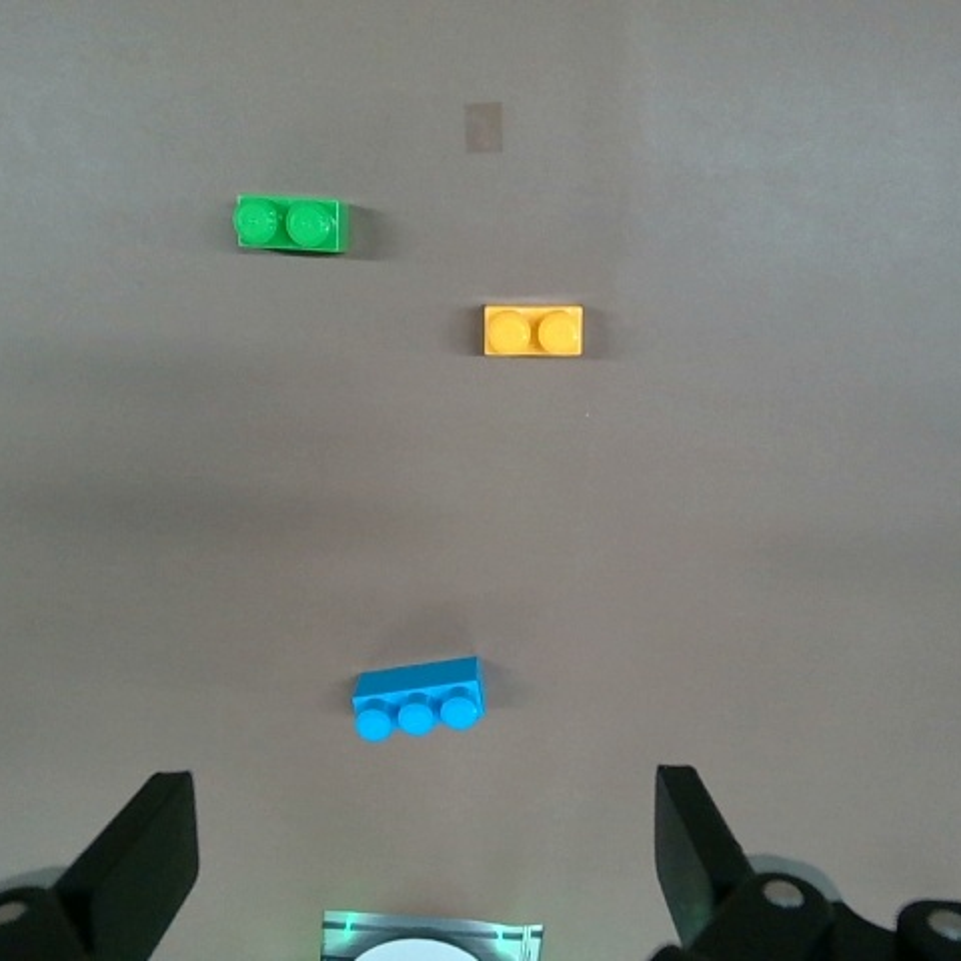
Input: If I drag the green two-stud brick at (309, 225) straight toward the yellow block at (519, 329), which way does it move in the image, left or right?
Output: Right
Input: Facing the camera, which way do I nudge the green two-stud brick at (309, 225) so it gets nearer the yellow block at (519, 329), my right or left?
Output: Left
